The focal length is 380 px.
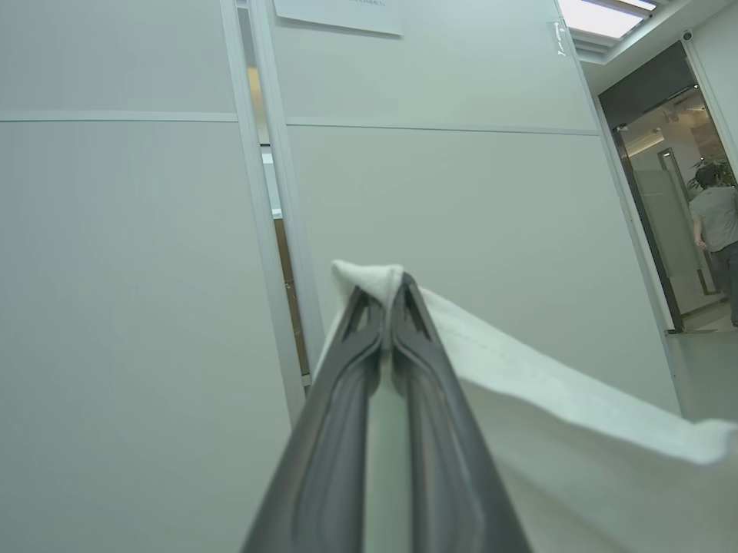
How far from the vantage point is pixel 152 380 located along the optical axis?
56.7 cm

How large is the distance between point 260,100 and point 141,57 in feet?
0.682

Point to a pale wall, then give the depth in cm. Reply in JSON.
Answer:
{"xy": [74, 306], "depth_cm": 54.5}

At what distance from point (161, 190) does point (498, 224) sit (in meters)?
0.685

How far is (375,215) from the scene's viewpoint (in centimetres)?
74.4

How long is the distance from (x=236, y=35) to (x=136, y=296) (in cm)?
51.9

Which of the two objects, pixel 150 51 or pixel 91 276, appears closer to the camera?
pixel 91 276

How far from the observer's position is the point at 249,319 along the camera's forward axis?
633 mm

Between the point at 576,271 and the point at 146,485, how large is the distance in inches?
38.23

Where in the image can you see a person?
[724, 246]

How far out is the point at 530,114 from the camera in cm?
93.9

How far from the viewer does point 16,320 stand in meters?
0.515

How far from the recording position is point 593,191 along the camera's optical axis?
98.0cm

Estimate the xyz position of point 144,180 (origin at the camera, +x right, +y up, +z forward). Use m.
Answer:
(-0.369, 0.158, 0.606)

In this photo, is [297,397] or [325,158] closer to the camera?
[297,397]

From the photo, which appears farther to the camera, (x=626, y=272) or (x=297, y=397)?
(x=626, y=272)

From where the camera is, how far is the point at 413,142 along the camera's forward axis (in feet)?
2.625

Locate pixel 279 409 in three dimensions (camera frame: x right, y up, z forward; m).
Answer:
(-0.148, -0.221, 0.626)

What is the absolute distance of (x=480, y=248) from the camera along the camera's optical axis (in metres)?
0.825
